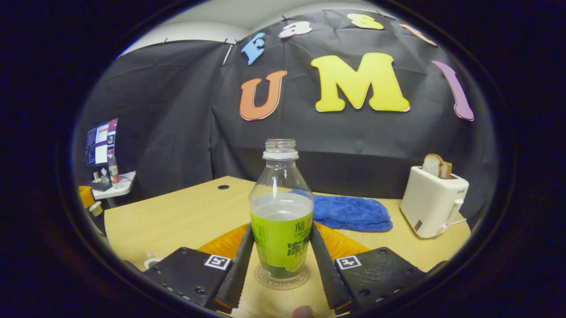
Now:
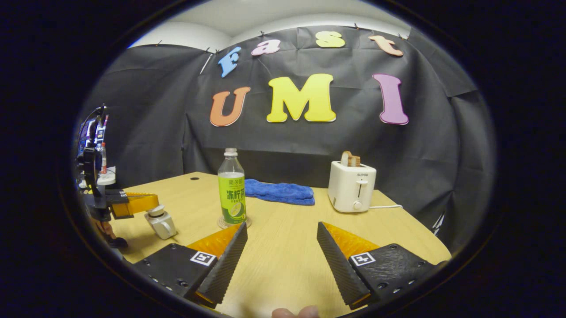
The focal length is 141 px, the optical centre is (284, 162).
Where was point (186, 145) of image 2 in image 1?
[214, 145]
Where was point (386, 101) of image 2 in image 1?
[454, 91]
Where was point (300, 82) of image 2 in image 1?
[353, 62]
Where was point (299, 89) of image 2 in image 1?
[354, 69]
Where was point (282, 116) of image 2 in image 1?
[338, 103]
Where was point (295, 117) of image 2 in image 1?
[357, 105]
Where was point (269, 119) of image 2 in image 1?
[319, 108]
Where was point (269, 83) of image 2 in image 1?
[312, 63]
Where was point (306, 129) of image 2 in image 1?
[373, 121]
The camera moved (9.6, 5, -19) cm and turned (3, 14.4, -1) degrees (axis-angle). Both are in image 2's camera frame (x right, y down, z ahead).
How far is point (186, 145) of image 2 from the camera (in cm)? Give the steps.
Match in image 1: (214, 145)
Lens distortion: too large to triangulate
Depth by eye ~ 103.7 cm
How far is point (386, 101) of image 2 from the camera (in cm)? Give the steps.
Match in image 1: (454, 91)
Lens distortion: too large to triangulate
Depth by eye ~ 47.9 cm
